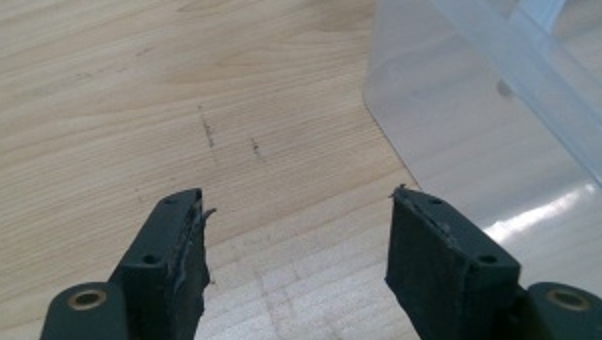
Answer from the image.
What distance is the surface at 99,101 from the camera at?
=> ~24.1 cm
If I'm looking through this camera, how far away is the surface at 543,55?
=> ~11.6 cm
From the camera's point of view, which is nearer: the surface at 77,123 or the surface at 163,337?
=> the surface at 163,337
